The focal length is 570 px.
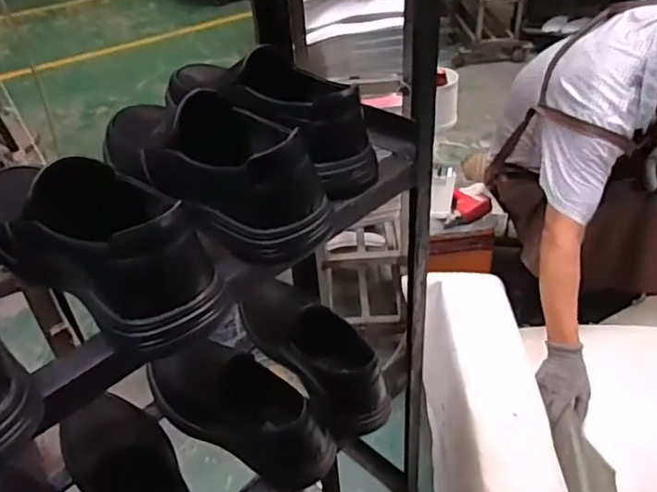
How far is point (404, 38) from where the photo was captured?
3.499 ft

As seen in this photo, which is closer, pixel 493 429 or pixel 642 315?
pixel 493 429

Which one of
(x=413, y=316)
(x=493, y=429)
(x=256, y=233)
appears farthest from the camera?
(x=493, y=429)

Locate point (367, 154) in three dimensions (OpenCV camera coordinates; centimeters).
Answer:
(3.3, -8.1, 50.2)

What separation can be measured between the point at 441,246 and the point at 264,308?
83.3cm

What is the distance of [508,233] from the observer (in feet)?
5.536

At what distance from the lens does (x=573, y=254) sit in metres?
1.183

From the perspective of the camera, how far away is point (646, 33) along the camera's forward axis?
3.840 feet

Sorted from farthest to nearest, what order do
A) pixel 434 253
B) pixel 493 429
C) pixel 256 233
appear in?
pixel 434 253, pixel 493 429, pixel 256 233

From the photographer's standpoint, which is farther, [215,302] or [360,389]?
[360,389]

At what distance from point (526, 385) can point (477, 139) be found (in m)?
1.561

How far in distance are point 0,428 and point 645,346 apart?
1384mm

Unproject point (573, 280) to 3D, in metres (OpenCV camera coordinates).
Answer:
(0.486, 0.067, 1.175)

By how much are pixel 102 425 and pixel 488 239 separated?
1.137 meters

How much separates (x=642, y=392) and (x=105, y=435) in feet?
3.573

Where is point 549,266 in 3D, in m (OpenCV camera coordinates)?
(0.450, 0.040, 1.200)

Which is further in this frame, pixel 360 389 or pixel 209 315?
pixel 360 389

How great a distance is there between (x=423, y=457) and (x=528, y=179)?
2.374 ft

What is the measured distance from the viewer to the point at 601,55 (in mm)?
1205

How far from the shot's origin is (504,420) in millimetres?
1053

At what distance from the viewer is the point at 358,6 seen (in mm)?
1159

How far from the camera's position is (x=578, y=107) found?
120.5cm

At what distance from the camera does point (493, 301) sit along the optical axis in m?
1.287
